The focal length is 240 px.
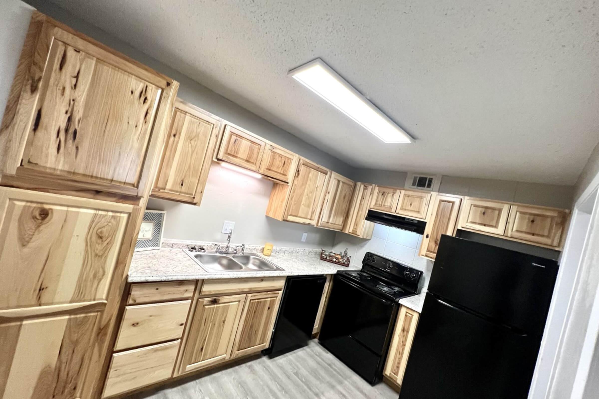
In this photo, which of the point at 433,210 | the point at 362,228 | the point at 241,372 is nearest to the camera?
the point at 241,372

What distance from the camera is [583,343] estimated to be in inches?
22.8

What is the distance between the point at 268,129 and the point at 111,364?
2.30 meters

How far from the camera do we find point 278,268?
2.49m

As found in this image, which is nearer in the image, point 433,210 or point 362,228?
point 433,210

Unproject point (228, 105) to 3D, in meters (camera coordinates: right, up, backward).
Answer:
(-0.67, 0.90, -2.28)

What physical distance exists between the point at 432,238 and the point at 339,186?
1.26 m

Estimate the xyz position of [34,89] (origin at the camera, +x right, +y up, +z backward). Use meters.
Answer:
(-1.17, 0.49, -1.06)

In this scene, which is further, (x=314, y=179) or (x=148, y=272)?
(x=314, y=179)

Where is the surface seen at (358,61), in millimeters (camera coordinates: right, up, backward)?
(297, 696, -1216)

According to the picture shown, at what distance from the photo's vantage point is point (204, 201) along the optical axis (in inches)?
93.9

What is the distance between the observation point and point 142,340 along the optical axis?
165 cm

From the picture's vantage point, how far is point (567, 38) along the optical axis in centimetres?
81

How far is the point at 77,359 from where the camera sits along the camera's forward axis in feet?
4.48

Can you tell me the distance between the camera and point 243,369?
2.25m

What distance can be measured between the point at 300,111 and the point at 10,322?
2143 mm

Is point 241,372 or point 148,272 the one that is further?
point 241,372

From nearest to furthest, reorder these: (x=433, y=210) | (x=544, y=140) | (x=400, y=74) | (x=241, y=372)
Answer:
(x=400, y=74), (x=544, y=140), (x=241, y=372), (x=433, y=210)

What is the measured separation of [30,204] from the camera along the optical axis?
113 centimetres

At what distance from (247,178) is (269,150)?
46cm

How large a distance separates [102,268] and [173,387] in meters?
1.21

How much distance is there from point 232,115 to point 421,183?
2.41 metres

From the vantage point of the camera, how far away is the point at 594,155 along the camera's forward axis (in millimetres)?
1434
